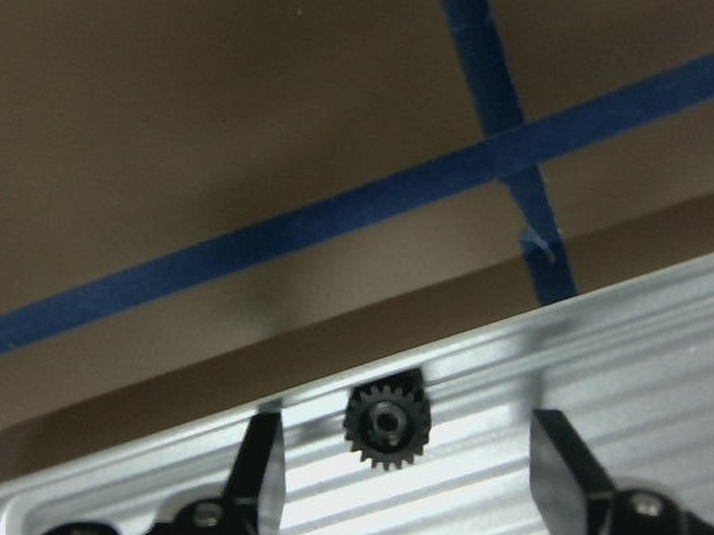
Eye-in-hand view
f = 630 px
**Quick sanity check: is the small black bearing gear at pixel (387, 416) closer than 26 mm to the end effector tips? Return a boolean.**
True

